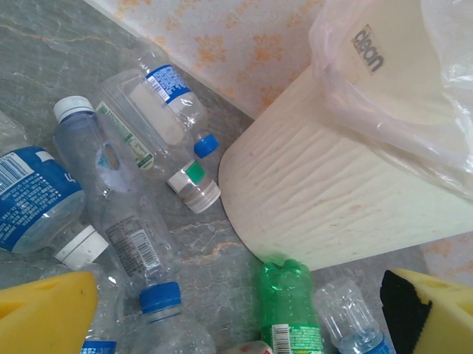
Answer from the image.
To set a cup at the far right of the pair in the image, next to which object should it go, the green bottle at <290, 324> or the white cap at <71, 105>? the green bottle
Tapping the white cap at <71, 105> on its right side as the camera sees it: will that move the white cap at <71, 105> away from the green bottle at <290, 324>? yes
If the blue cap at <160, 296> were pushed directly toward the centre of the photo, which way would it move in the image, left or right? right
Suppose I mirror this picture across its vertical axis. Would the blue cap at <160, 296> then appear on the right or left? right
